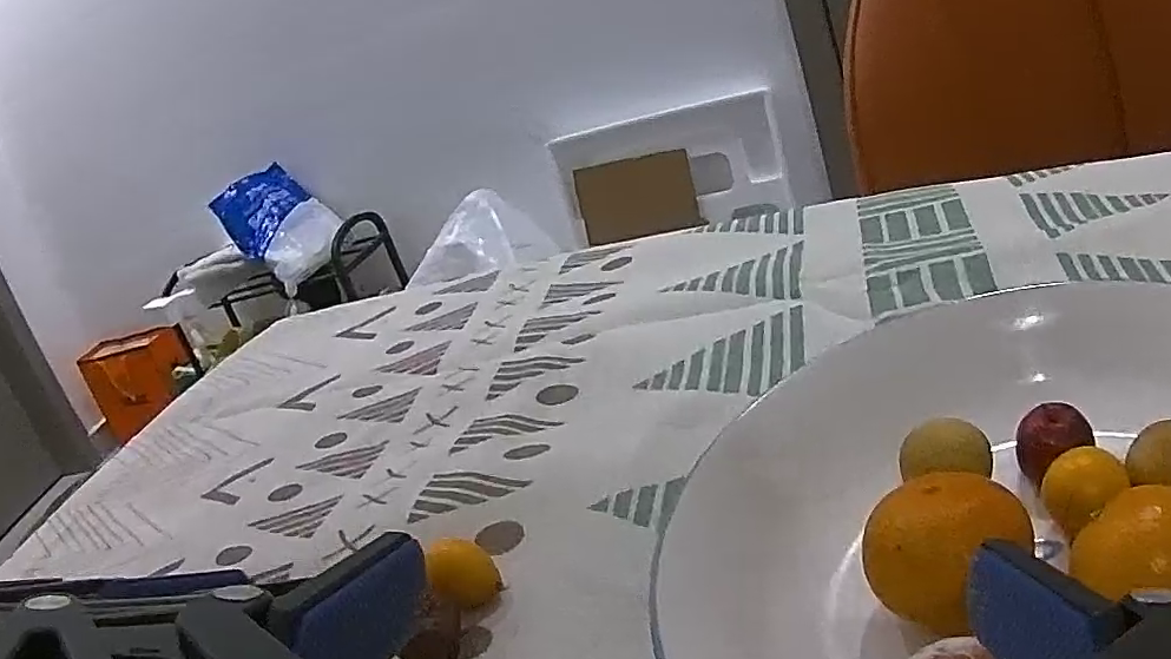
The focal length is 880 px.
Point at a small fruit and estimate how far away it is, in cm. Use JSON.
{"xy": [925, 529], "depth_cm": 20.1}
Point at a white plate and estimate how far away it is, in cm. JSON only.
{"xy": [774, 646], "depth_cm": 20.6}
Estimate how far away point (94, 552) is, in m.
0.366
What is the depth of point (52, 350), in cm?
229.2
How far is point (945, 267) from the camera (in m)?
0.377
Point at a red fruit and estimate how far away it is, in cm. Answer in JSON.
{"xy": [1056, 428], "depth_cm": 23.6}
